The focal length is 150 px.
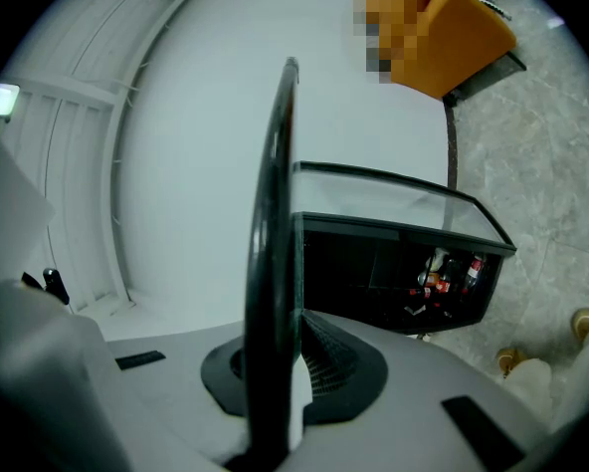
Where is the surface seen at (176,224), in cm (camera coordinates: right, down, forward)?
(-80.5, -7.4, 88.0)

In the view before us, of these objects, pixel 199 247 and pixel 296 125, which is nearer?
pixel 296 125

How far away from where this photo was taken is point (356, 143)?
0.675 metres

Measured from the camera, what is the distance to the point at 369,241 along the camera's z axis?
675mm

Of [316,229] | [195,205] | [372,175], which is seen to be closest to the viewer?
[316,229]

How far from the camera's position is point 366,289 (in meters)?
0.696

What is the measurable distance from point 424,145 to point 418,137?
5.9cm

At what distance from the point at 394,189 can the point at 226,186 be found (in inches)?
36.27

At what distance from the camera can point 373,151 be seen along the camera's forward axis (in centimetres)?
67.3

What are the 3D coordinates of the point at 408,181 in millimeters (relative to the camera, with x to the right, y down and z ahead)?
(494, -235, 533)

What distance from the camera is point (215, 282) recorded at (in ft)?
3.011

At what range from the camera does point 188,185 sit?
2.682 ft

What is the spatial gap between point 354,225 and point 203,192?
0.872 metres

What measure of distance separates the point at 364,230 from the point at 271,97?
88.8cm

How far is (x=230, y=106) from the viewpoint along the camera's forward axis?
2.272ft

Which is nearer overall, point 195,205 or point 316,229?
point 316,229

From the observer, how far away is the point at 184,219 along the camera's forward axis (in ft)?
2.833
